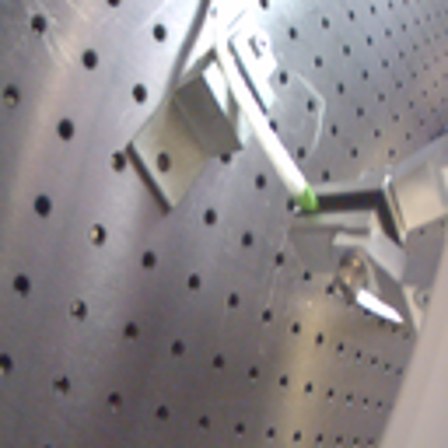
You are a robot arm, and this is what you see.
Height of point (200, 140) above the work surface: 0.0 centimeters
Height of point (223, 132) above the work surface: 2.2 centimeters
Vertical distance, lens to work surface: 15.0 centimeters
